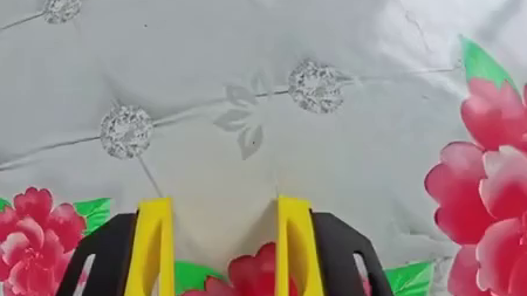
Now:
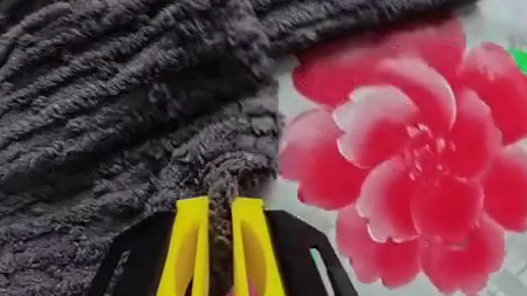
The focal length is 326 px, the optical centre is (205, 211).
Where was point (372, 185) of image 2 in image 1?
[493, 235]
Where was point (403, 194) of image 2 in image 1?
[510, 254]
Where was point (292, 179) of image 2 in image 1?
[434, 198]
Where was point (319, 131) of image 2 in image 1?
[469, 165]
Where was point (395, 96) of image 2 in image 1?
out of view
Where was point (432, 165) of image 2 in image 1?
out of view
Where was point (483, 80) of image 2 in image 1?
out of view
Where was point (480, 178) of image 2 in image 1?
out of view
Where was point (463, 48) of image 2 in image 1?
out of view
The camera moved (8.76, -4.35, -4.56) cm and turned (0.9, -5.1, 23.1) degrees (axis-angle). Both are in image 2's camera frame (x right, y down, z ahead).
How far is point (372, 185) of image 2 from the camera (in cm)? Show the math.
In image 1: (493, 235)
Lens distortion: too large to triangulate
Estimated depth ≈ 19.5 cm
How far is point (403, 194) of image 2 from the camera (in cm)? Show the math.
In image 1: (510, 254)
Lens distortion: too large to triangulate
Estimated depth ≈ 19.0 cm
